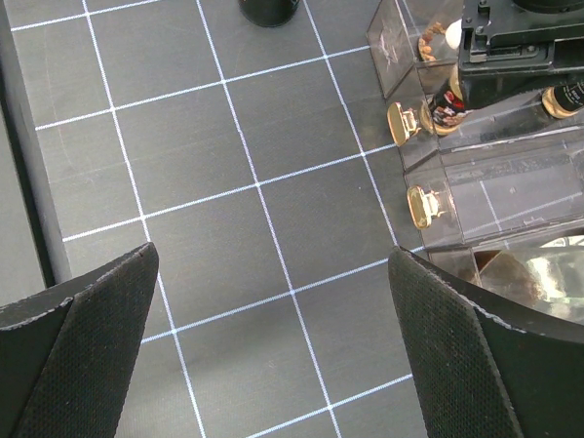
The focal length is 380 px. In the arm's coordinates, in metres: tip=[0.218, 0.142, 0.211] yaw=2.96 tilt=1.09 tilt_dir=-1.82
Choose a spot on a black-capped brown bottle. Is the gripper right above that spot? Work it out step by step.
Black-capped brown bottle: pixel (269, 0)
Spot straight below the gripper: (247, 277)
Gap right in the picture ≈ 0.013 m
Gap up in the picture ≈ 0.252 m
Picture right, in the arm's axes = (cos(yaw), sin(yaw)) = (cos(2.96), sin(2.96)) = (-0.984, 0.181)
Picture up, in the arm's axes = (-sin(yaw), cos(yaw)) = (-0.181, -0.984)
Move = gap right × picture right + gap up × picture up = 0.013 × (-0.984, 0.181) + 0.252 × (-0.181, -0.984) = (-0.058, -0.246) m
Target = tip + move = (0.218, 0.142) + (-0.058, -0.246) = (0.160, -0.104) m
Distance to move = √((-0.058)² + (-0.246)²) = 0.253 m
Lined up (within 0.02 m)? 0.253 ≥ 0.02, so no
